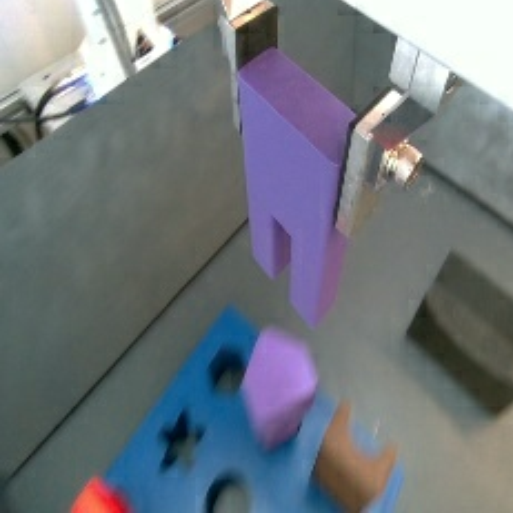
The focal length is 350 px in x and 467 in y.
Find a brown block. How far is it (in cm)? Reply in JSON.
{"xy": [354, 478], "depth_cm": 24.5}
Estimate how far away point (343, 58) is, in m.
0.630
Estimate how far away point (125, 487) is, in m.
0.327
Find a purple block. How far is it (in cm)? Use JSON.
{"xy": [278, 385], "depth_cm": 27.0}
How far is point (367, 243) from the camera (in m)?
0.517
